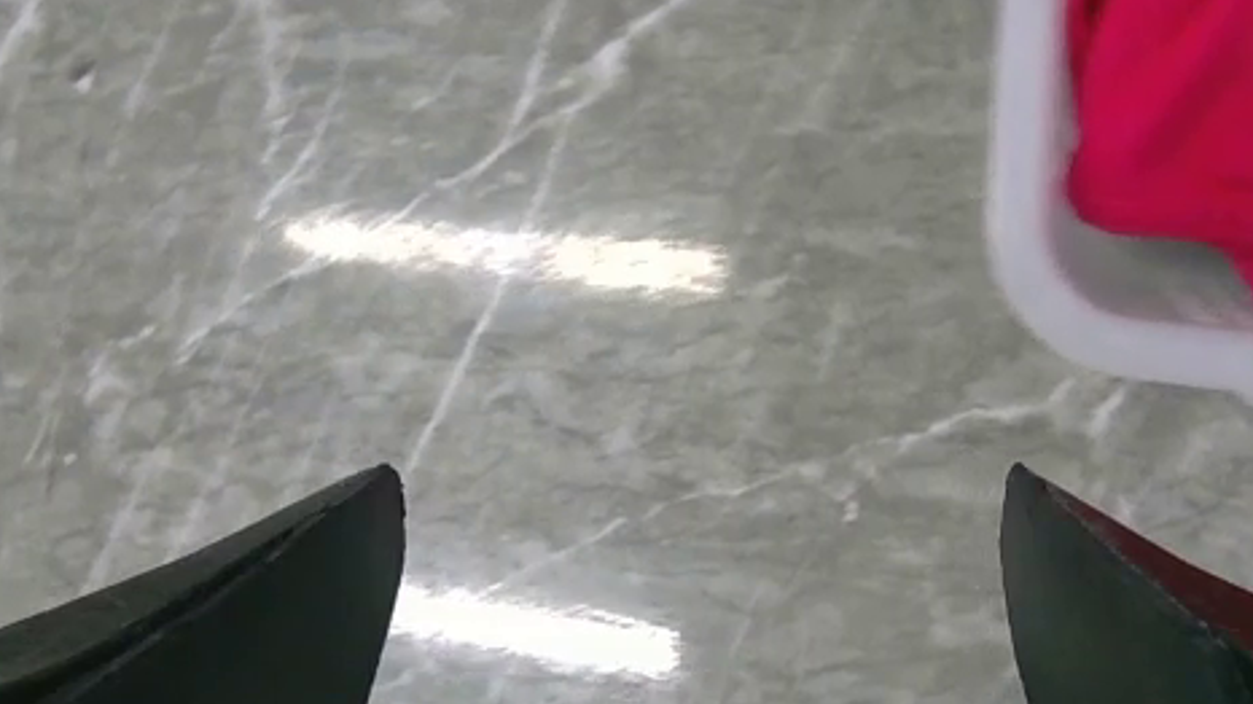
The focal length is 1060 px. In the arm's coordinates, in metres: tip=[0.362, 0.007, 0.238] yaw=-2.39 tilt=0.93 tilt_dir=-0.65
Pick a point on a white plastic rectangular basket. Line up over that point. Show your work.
White plastic rectangular basket: at (1028, 130)
Going straight down, the gripper lands at: (869, 438)
Gap right in the picture ≈ 0.051 m
Gap up in the picture ≈ 0.080 m
Picture right, in the arm's axes = (cos(yaw), sin(yaw)) = (cos(-2.39), sin(-2.39)) = (-0.731, -0.683)
Picture up, in the arm's axes = (-sin(yaw), cos(yaw)) = (0.683, -0.731)
Move = gap right × picture right + gap up × picture up = 0.051 × (-0.731, -0.683) + 0.080 × (0.683, -0.731) = (0.017, -0.093) m
New position = tip + move = (0.362, 0.007) + (0.017, -0.093) = (0.379, -0.086) m
Length of the move = √(0.017² + (-0.093)²) = 0.095 m
Already lined up (within 0.02 m)? 0.095 ≥ 0.02, so no
